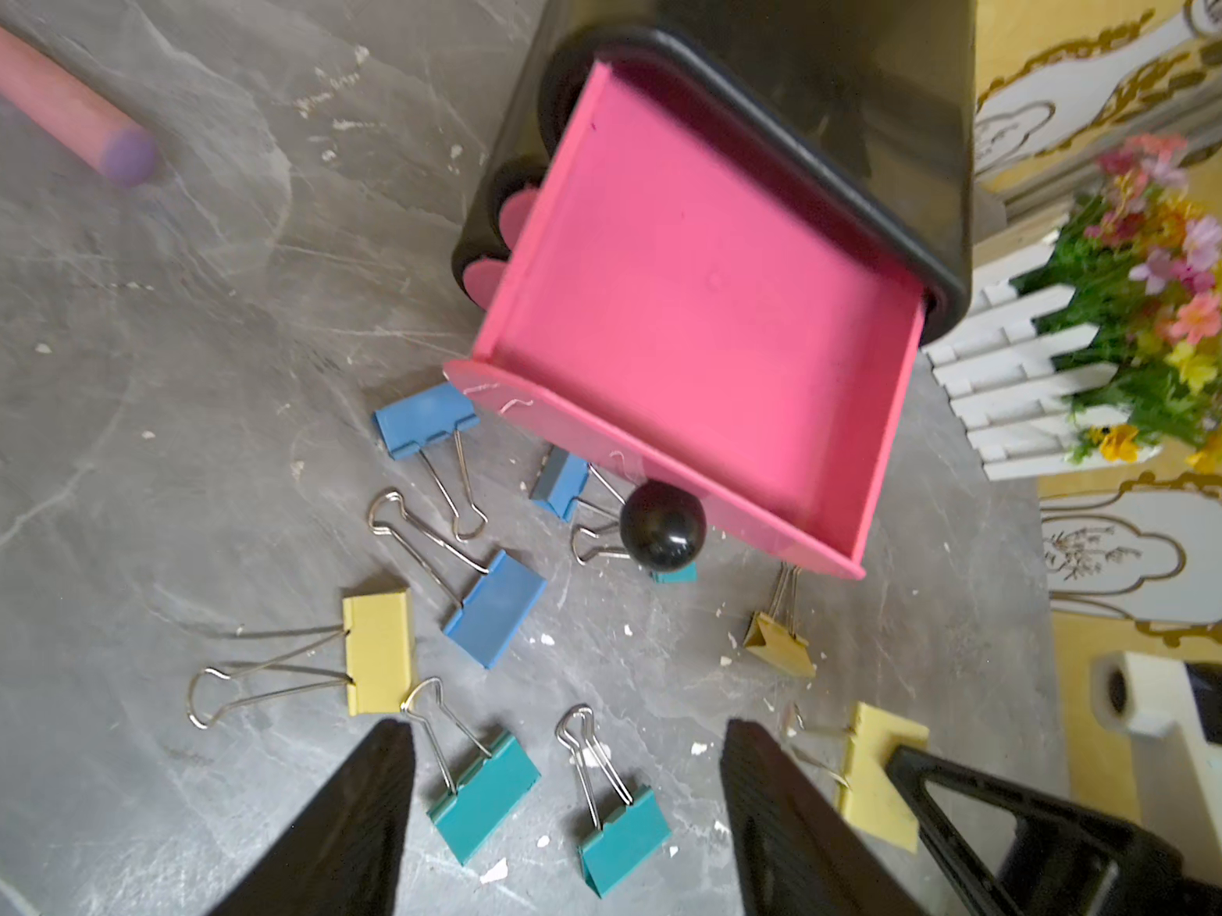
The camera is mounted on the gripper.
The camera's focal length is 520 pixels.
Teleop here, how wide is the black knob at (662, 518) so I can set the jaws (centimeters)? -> approximately 3.0 centimeters
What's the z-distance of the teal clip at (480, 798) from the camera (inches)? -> approximately 10.0 inches
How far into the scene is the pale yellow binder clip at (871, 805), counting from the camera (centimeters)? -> approximately 24.1 centimeters
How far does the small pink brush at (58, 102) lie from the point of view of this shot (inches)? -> approximately 8.5 inches
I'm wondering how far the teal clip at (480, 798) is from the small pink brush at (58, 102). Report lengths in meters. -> approximately 0.340 meters
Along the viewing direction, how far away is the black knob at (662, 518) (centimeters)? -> approximately 17.8 centimeters
